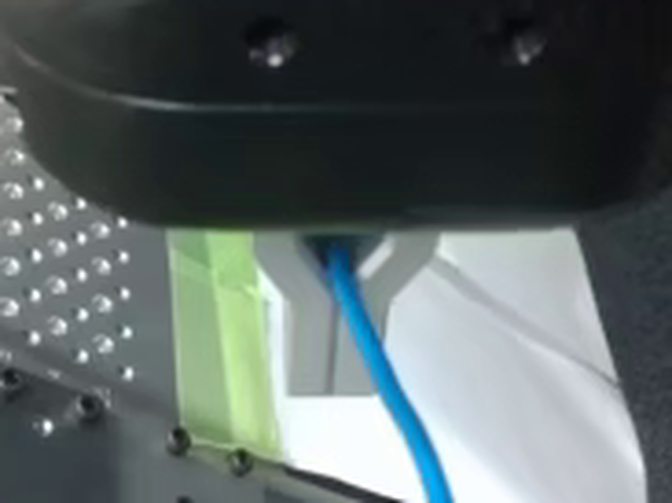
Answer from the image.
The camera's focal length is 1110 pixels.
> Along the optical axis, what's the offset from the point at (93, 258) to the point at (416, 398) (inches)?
4.3 inches
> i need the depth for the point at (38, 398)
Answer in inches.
14.3 inches
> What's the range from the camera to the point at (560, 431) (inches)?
25.3 inches
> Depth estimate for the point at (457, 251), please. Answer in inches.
27.3 inches
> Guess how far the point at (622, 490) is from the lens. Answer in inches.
25.8 inches
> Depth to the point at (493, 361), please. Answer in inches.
25.1 inches
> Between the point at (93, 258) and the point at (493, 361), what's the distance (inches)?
11.1 inches
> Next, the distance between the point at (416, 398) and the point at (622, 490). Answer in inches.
7.1 inches
